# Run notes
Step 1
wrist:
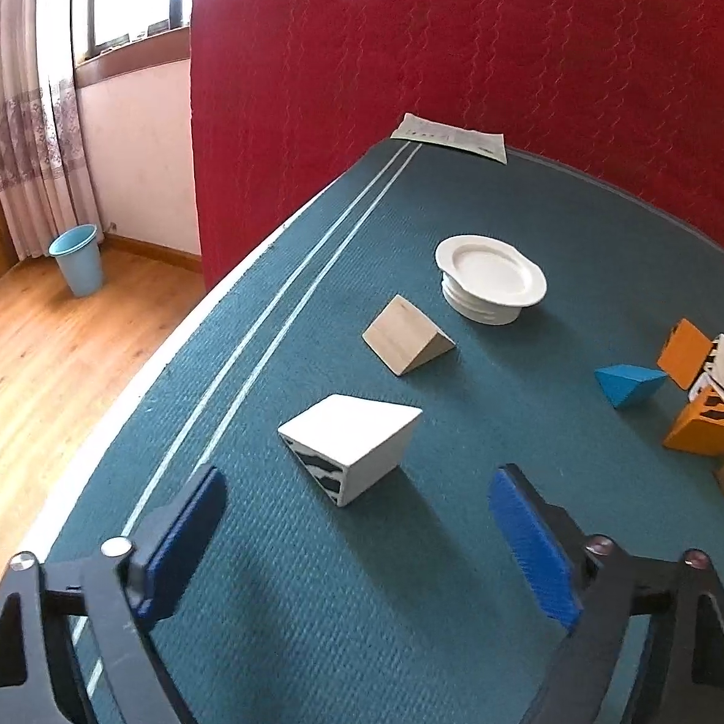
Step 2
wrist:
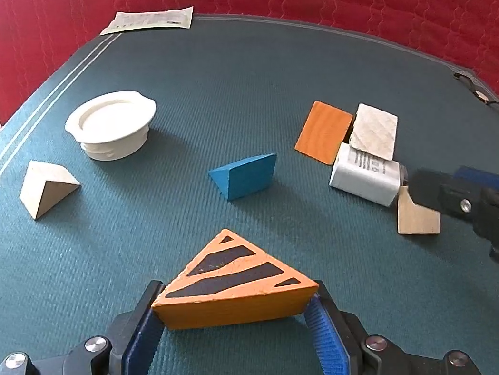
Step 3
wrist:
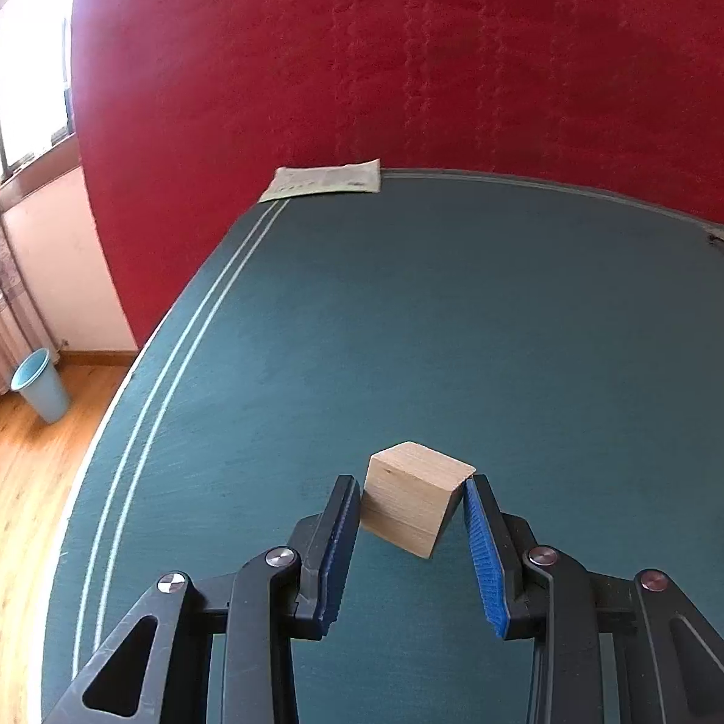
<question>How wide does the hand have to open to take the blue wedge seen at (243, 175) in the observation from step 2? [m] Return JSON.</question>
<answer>{"answer_m": 0.035}</answer>
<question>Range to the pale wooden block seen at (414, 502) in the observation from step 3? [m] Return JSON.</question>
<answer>{"answer_m": 0.113}</answer>
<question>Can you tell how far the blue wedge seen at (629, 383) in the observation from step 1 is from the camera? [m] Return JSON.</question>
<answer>{"answer_m": 0.155}</answer>
